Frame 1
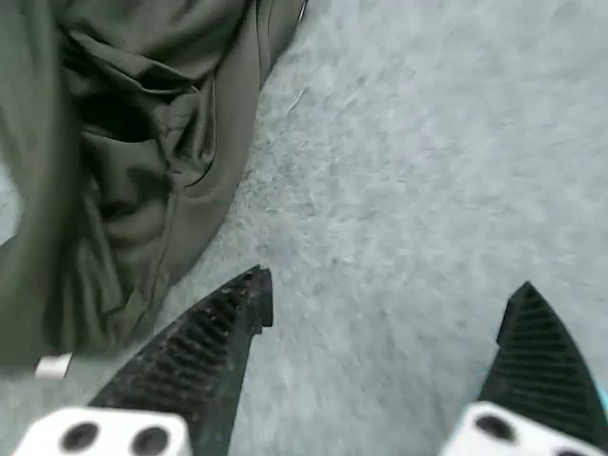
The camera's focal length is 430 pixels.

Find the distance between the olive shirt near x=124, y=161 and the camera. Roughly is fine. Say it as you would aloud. twenty-four centimetres
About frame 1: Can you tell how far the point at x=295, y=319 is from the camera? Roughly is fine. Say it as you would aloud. twenty-six centimetres
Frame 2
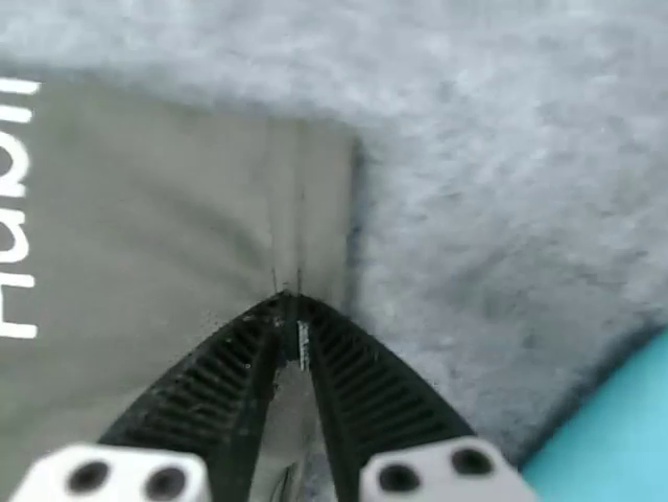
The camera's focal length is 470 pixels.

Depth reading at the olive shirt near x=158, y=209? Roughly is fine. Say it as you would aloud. twelve centimetres
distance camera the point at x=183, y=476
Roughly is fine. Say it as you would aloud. seven centimetres
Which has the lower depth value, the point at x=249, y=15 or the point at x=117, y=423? the point at x=117, y=423
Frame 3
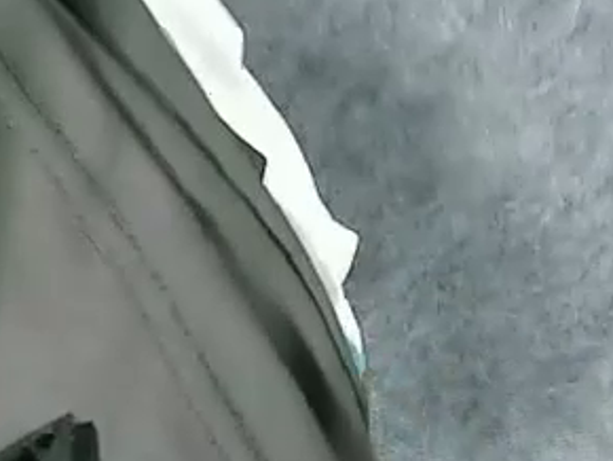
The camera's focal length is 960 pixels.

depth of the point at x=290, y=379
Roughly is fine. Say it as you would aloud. seventeen centimetres
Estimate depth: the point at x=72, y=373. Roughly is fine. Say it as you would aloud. eighteen centimetres
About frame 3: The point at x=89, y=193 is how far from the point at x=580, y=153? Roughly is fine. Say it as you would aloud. thirteen centimetres
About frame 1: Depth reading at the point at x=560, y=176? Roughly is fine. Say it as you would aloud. twenty-nine centimetres
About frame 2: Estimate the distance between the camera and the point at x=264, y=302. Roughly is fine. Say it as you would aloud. thirteen centimetres
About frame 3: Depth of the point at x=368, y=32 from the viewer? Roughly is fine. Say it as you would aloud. twenty-five centimetres
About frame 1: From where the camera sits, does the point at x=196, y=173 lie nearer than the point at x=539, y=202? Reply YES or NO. YES
